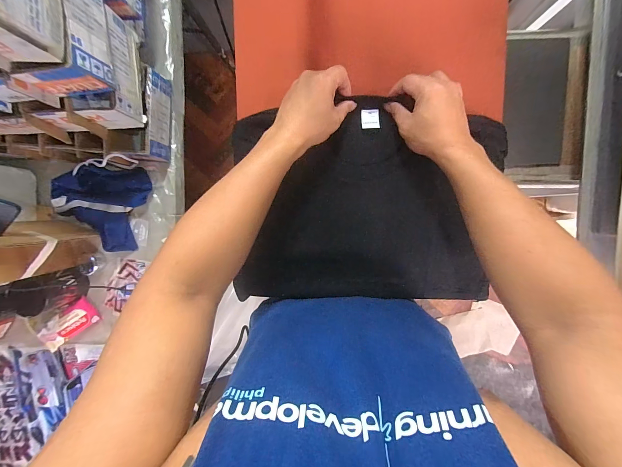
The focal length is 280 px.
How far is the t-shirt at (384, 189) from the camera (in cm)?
43.9
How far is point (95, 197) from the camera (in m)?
0.524
